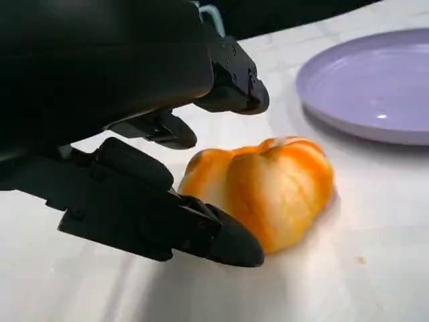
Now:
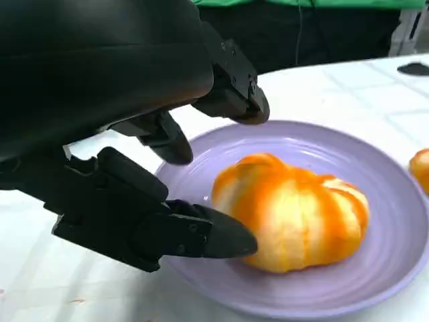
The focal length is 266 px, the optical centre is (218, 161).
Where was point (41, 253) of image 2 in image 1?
[214, 140]
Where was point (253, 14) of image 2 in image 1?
out of view
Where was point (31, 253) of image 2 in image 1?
[206, 141]
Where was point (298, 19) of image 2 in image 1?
out of view
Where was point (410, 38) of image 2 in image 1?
out of view
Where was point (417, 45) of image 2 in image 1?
out of view
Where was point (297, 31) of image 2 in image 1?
out of view
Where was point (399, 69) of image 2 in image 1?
out of view
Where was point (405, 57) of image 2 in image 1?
out of view
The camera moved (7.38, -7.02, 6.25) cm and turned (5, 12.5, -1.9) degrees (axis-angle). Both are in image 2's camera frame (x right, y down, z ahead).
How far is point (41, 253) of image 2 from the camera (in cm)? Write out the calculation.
Same point in image 1: (214, 140)
Lens distortion: small
Corrected for the turn = (214, 140) rotated by (-5, -12.5, 1.9) degrees = (155, 162)
Parallax in x = 155 - 41 = 114 px
Pixels from centre = 155 - 218 = -63 px
Depth = (focal length · move right - pixels from centre · move ahead) / parallax = (266 · 7.38 - (-63) · 6.25) / 114 = (1963.08 - (-393.75)) / 114 = 2356.83 / 114 = 20.7 cm
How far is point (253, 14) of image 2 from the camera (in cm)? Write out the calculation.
Same point in image 1: out of view, so can't triangulate
Depth ≈ 68.8 cm
